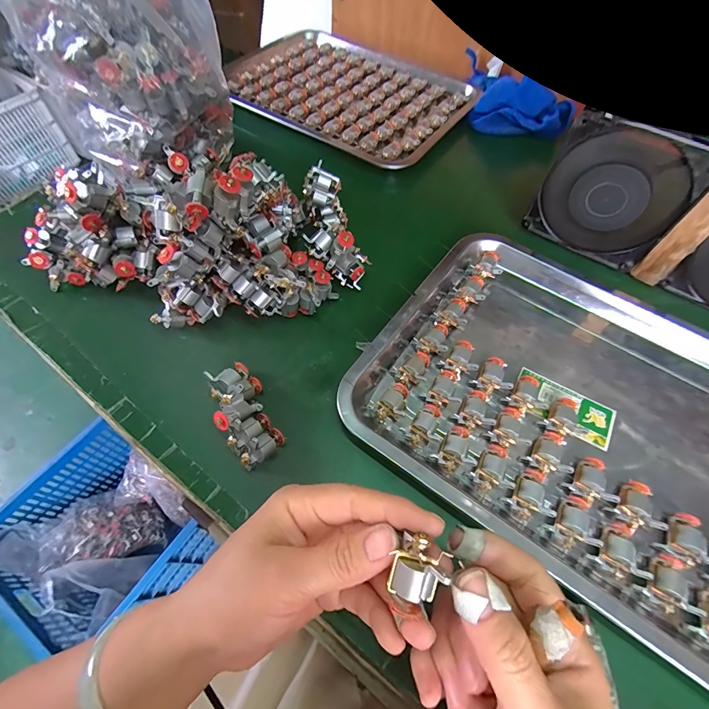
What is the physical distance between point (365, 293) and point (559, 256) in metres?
0.234

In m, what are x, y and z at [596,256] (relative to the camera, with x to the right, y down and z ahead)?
(0.256, -0.103, 0.390)

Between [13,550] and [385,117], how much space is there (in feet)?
3.527

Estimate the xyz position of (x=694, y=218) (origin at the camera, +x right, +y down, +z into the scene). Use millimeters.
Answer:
(291, -116, 316)

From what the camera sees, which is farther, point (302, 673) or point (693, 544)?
point (302, 673)

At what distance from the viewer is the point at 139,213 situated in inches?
11.84

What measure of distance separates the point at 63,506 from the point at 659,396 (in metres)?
1.116

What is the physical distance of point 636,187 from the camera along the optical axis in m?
0.327

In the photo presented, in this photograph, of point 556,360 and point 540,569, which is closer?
point 540,569

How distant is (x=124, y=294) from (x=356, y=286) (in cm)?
22.0

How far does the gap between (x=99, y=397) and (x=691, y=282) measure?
21.52 inches

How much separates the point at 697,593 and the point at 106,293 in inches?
20.44

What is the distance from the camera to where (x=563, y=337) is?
1.106 ft

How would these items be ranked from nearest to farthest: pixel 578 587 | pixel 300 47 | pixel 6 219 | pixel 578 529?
pixel 578 587
pixel 578 529
pixel 6 219
pixel 300 47

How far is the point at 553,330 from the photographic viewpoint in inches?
13.46

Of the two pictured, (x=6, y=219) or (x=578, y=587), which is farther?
(x=6, y=219)

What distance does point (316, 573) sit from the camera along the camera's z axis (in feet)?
0.526

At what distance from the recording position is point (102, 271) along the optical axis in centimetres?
30.3

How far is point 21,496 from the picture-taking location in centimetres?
74.4

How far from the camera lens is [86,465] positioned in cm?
85.4

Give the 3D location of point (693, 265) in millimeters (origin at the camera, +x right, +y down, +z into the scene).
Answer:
(322, -85, 351)

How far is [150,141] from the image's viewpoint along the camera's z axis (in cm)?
32.1

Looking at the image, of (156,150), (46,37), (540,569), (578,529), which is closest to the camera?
(540,569)
